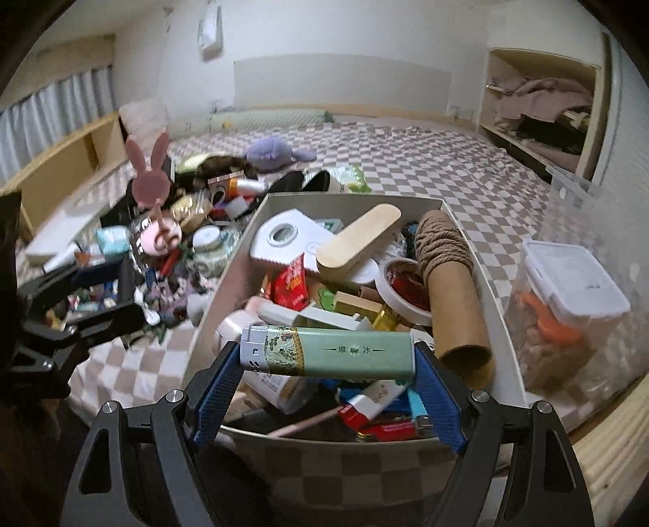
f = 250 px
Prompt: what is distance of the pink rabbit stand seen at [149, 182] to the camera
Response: 31.6 centimeters.

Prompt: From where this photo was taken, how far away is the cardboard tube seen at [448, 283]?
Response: 18.3 centimeters.

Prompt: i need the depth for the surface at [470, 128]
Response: 109.4 centimeters.

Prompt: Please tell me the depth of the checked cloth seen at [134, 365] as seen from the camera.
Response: 25.2 centimeters.

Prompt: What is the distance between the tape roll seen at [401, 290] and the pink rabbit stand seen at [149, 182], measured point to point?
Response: 41.0 centimeters.

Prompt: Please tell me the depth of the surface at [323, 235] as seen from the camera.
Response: 28.1 centimeters.

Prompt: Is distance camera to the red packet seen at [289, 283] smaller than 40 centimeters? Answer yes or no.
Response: Yes.

